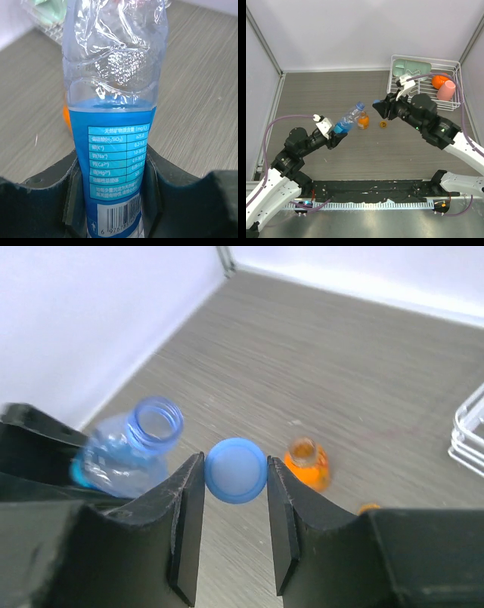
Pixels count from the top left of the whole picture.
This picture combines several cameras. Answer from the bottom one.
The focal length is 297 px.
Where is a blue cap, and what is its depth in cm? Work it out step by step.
Pixel: (236, 470)
Opposite edges: (236, 437), (236, 503)
Apparent size = 503 - 437 = 66 px
Real size: about 3.1 cm
Distance = focal length * real size / apparent size = 297 * 3.1 / 66 = 14.0 cm
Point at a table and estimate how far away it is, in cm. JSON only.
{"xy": [363, 412], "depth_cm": 51.1}
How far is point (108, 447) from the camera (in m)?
0.217
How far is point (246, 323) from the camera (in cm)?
70.7
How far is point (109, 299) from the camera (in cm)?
68.3
